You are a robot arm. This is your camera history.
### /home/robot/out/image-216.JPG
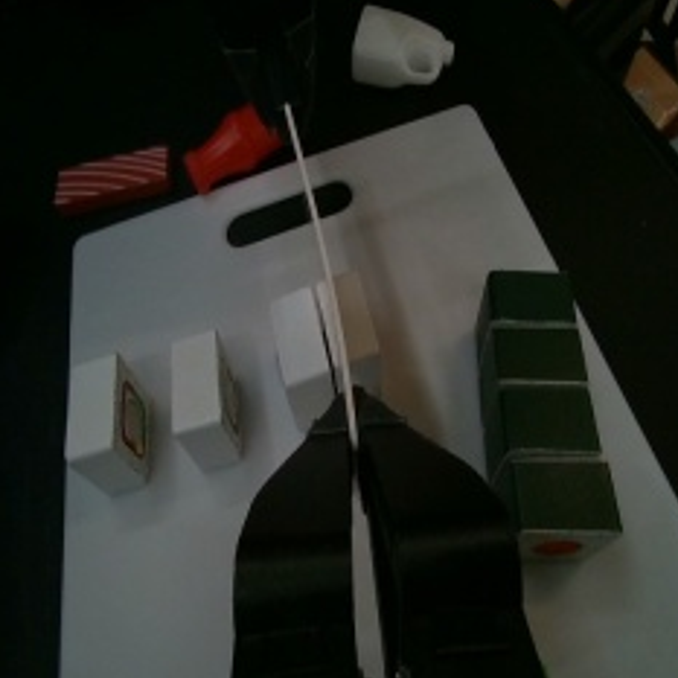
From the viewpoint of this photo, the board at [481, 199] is 271 millimetres away.
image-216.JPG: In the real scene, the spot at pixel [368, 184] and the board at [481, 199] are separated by 69 millimetres, point to point.
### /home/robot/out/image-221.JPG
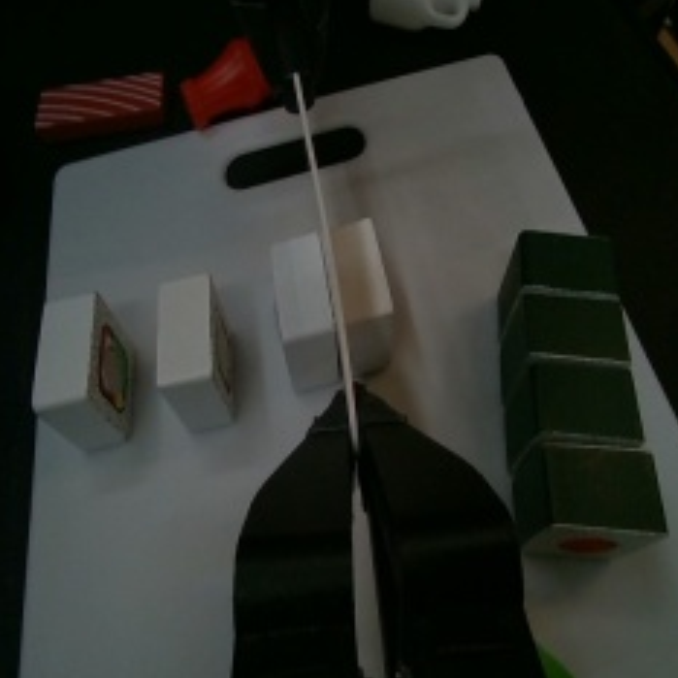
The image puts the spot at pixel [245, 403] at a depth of 199 millimetres.
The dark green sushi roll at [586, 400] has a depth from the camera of 152 millimetres.
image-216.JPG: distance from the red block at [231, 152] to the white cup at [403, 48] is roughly 126 millimetres
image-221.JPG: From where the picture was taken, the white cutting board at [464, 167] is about 240 millimetres away.
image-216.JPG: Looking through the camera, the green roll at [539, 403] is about 179 millimetres away.
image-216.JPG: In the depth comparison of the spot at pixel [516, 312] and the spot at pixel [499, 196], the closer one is the spot at pixel [516, 312].
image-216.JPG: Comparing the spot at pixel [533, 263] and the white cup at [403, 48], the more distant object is the white cup at [403, 48].
